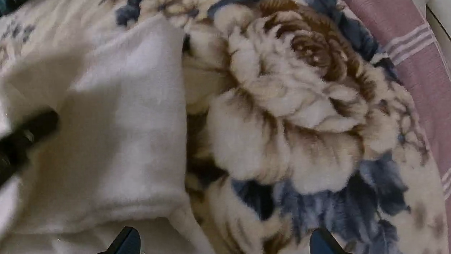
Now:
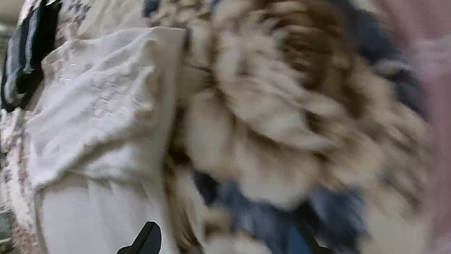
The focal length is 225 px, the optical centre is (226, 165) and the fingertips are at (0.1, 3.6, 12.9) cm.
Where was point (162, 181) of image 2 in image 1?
[191, 206]
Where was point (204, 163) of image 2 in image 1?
[245, 169]
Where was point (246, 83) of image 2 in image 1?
[270, 80]
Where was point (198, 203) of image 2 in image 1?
[249, 221]
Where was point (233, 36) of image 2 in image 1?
[243, 39]
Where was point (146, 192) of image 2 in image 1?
[176, 228]
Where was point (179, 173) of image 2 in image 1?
[212, 192]
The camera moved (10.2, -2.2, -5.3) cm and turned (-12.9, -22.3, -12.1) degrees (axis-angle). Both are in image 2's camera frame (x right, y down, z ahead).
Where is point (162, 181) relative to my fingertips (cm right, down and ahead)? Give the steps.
In image 1: (191, 206)
Lens distortion: small
Corrected for the turn = (191, 206) rotated by (12.9, 22.3, 12.1) degrees = (277, 156)
Shift in x = 277 - 162 = 115 px
Pixels from centre = 277 - 226 = 51 px
Depth = (focal length * move right - pixels from centre * move ahead) / shift = (225 * 10.2 - 51 * (-5.3)) / 115 = (2295 - (-270.3)) / 115 = 2565.3 / 115 = 22.3 cm
Right of the camera: about -6.5 cm
Down from the camera: about 1.5 cm
From the fingertips = (right, down, depth) - fingertips = (-6.5, 1.5, 22.3) - (0.1, 3.6, 12.9) = (-6.6, -2.1, 9.4) cm
Between the fingers? no
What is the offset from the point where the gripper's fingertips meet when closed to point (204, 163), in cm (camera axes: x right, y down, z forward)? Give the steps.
In image 1: (245, 169)
Lens distortion: small
Corrected for the turn = (245, 169) rotated by (12.9, 22.3, 12.1) degrees = (347, 130)
Shift in x = 347 - 204 = 143 px
Pixels from centre = 347 - 226 = 121 px
Depth = (focal length * move right - pixels from centre * move ahead) / shift = (225 * 10.2 - 121 * (-5.3)) / 143 = (2295 - (-641.3)) / 143 = 2936.3 / 143 = 20.5 cm
Right of the camera = (x - centre x) * depth / focal length = (204 - 226) * 20.5 / 225 = -2.0 cm
Down from the camera = (y - centre y) * depth / focal length = (163 - 165) * 20.5 / 225 = -0.2 cm
From the fingertips = (right, down, depth) - fingertips = (-2.0, -0.2, 20.5) - (0.1, 3.6, 12.9) = (-2.1, -3.8, 7.6) cm
Between the fingers? no
